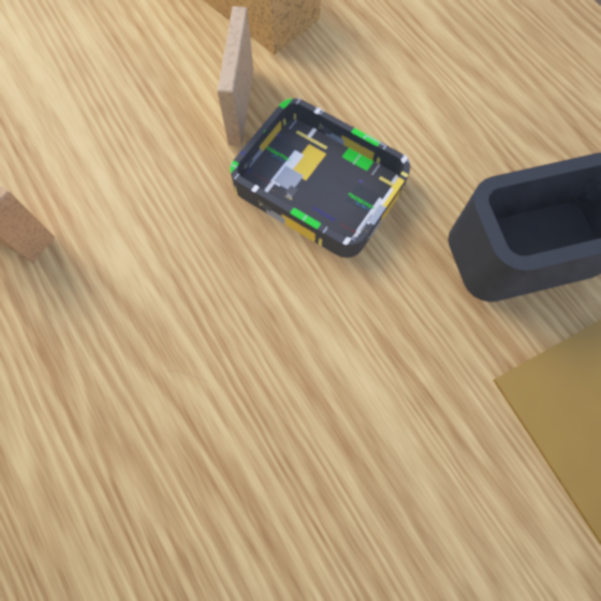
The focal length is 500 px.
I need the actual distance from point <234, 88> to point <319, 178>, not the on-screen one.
3 inches
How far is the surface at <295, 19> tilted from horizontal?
90 degrees
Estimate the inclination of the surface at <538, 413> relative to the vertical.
90 degrees
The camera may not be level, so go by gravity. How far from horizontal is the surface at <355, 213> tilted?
0 degrees
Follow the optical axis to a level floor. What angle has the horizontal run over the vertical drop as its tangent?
20 degrees
